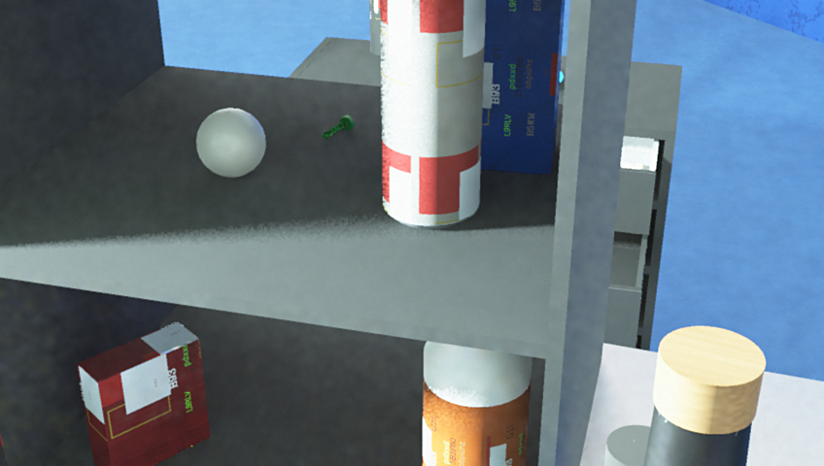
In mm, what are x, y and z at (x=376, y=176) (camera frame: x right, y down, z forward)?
(-21, -33, 660)

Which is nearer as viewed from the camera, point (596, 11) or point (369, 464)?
point (596, 11)

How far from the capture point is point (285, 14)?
4.33 metres

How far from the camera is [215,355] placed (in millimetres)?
836

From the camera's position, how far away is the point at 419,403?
0.79 m

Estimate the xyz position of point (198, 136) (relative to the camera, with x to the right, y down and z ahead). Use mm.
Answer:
(-122, -55, 644)

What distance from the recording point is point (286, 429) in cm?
76.0

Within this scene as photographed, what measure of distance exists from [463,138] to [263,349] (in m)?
0.33

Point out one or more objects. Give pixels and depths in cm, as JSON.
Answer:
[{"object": "ball", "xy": [230, 143], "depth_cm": 63.4}, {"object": "box", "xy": [145, 398], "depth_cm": 70.1}]

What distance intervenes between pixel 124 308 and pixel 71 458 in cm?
12.2

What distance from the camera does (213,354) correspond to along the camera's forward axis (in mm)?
837

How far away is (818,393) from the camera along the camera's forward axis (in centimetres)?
80.8

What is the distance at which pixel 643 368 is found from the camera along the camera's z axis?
32.89 inches

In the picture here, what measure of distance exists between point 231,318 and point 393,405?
169 millimetres

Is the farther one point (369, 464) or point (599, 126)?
point (369, 464)

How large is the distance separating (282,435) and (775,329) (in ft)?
6.13

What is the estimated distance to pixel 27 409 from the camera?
702mm
